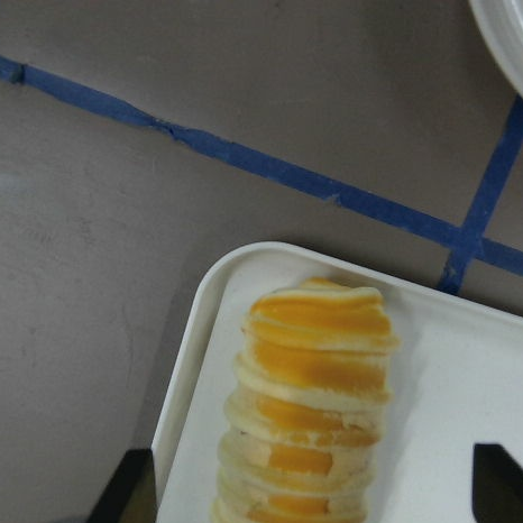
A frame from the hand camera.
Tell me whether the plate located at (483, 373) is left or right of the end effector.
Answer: right
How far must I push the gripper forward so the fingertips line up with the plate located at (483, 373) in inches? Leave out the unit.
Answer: 3.0
